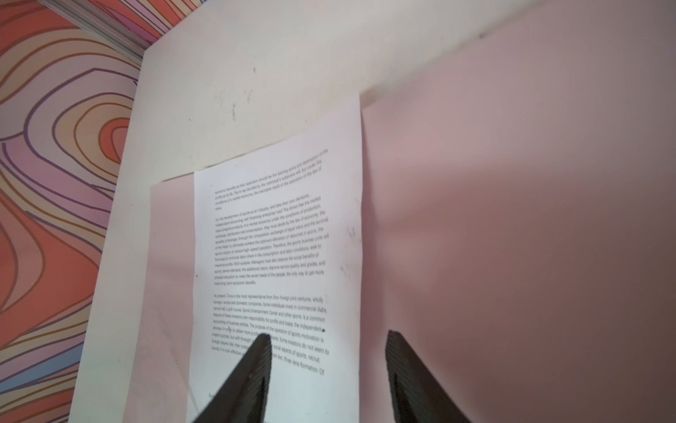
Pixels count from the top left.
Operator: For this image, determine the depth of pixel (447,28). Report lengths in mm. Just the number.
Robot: 161
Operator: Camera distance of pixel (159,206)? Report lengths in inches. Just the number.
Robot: 12.8
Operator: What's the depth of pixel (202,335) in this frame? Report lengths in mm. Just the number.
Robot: 233
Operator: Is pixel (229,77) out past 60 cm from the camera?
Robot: nope
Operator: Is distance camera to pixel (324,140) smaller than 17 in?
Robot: yep
